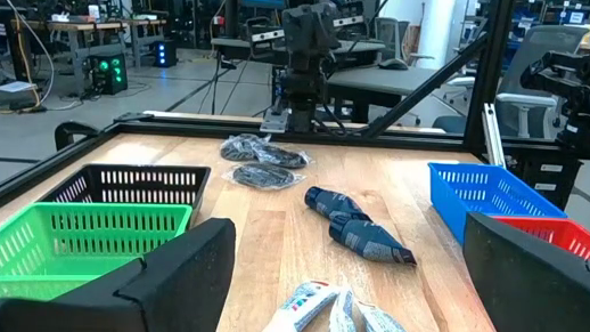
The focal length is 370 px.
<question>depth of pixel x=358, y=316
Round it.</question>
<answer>~0.31 metres</answer>
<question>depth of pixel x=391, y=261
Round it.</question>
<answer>~0.37 metres</answer>
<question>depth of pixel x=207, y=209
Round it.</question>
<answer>~0.48 metres</answer>
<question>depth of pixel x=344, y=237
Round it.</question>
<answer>~0.41 metres</answer>
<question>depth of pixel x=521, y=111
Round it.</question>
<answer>~1.63 metres</answer>
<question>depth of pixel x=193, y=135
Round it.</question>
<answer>~0.74 metres</answer>
